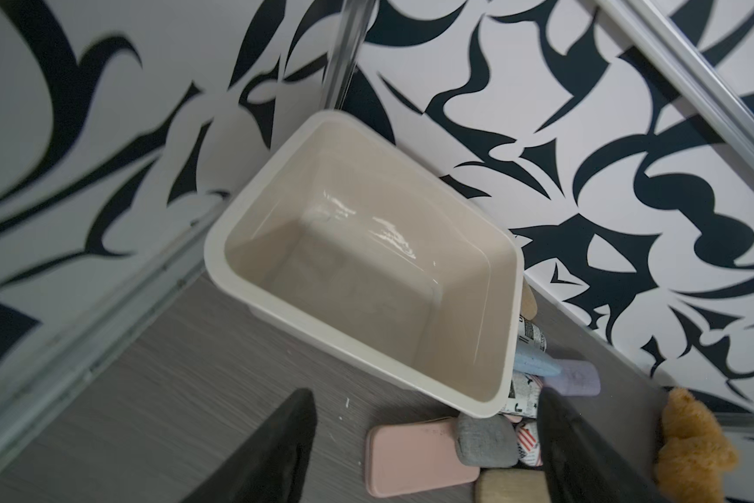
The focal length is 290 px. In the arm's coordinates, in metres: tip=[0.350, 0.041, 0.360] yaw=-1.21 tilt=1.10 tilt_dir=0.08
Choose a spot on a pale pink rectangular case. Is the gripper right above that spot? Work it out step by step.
Pale pink rectangular case: pixel (412, 451)
Going straight down, the gripper lands at: (281, 428)
Offset right in the picture ≈ 0.157 m
Offset up in the picture ≈ -0.023 m
Picture right, in the arm's axes = (cos(yaw), sin(yaw)) = (cos(-1.21), sin(-1.21)) = (0.353, -0.936)
Picture up, in the arm's axes = (-sin(yaw), cos(yaw)) = (0.936, 0.353)
Move = offset right × picture right + offset up × picture up = 0.157 × (0.353, -0.936) + (-0.023) × (0.936, 0.353) = (0.034, -0.155) m
Goal = tip + move = (0.350, 0.041) + (0.034, -0.155) = (0.384, -0.114) m
Length of the move = √(0.034² + (-0.155)²) = 0.159 m
Lined up (within 0.02 m)? 0.159 ≥ 0.02, so no
